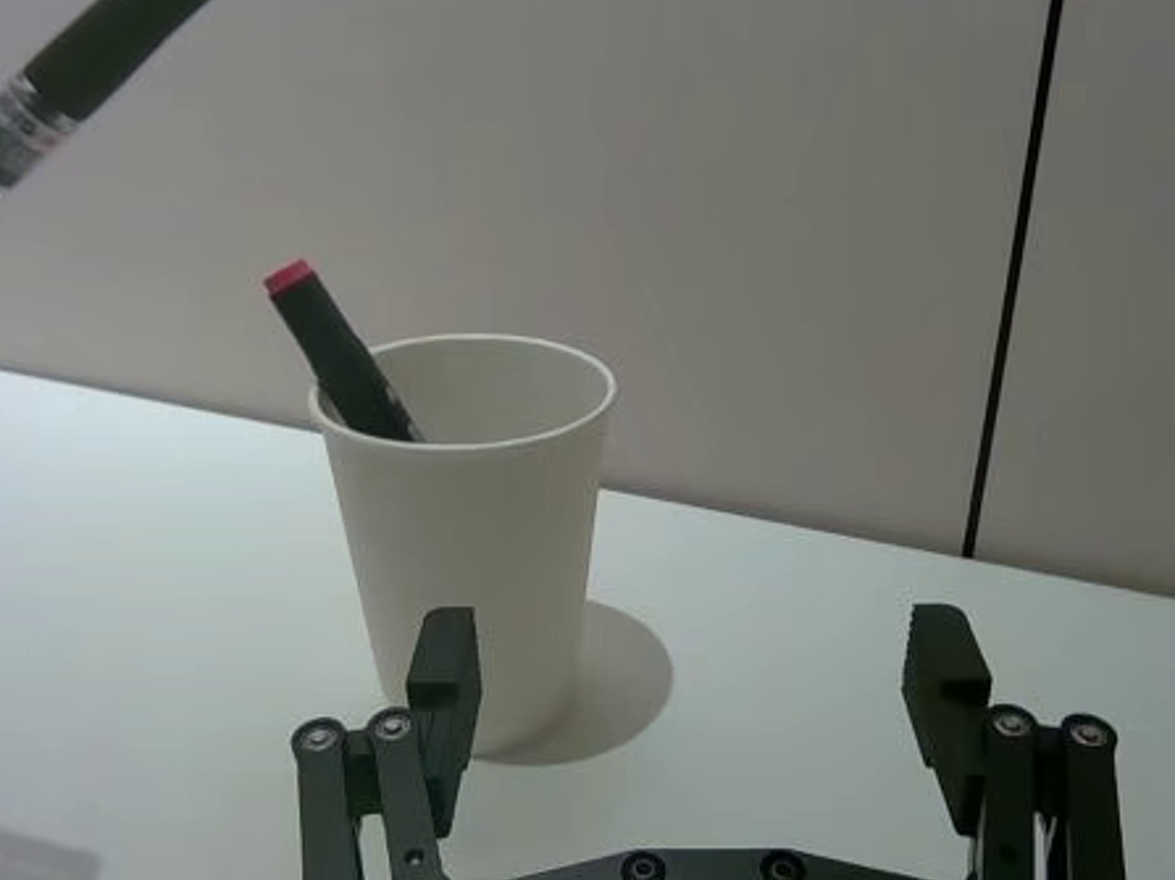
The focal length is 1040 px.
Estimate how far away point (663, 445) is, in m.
0.481
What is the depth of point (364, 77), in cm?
46.1
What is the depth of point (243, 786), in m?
0.310
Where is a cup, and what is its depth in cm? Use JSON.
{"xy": [474, 516], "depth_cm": 27.6}
